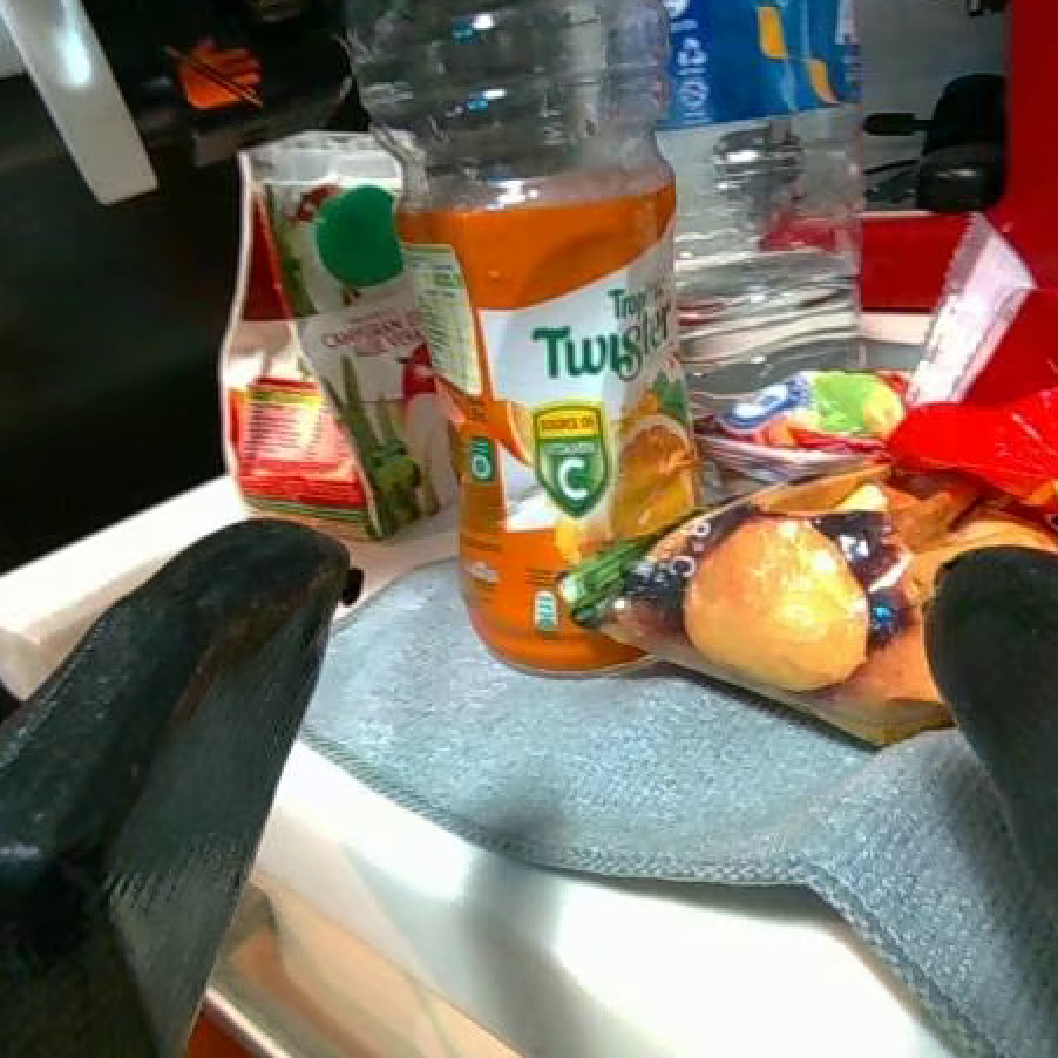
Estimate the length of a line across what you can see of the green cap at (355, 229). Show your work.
True size ≈ 2.6 cm
Opposite edges: (350, 190), (364, 285)
Size in the image = √((364 - 350)² + (285 - 190)²) = 96 px
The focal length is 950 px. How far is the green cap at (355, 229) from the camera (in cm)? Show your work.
Depth = focal length · true size / size in the image = 950 · 2.6 / 96 = 25.7 cm
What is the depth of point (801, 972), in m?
0.125
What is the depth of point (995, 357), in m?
0.156
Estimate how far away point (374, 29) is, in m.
0.156
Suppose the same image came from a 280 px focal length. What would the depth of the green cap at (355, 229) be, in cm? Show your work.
Depth = focal length · true size / size in the image = 280 · 2.6 / 96 = 7.6 cm
